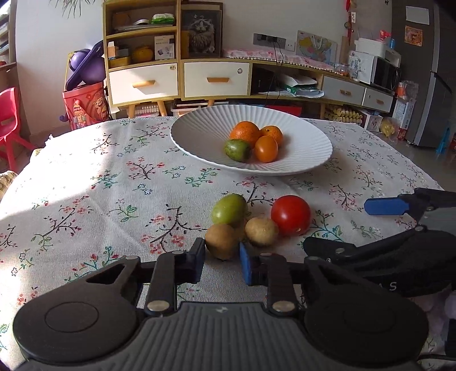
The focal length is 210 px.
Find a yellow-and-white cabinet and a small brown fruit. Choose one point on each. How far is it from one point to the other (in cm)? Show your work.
Yellow-and-white cabinet: at (173, 77), depth ~ 95.6 cm
Small brown fruit: at (222, 241), depth ~ 14.8 cm
Gap in the image plane ~ 68.5 cm
Depth gap = 95.6 - 14.8 = 80.8 cm
Total distance = sqrt(gap in the image plane**2 + depth gap**2) = sqrt(68.5**2 + 80.8**2) = 105.9 cm
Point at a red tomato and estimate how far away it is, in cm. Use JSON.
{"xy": [290, 215], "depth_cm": 16.7}
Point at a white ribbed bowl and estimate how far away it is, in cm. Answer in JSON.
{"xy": [199, 134], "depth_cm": 28.1}
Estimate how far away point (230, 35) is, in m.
1.085
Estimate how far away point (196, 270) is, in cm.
10.4
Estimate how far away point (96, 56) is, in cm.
79.2
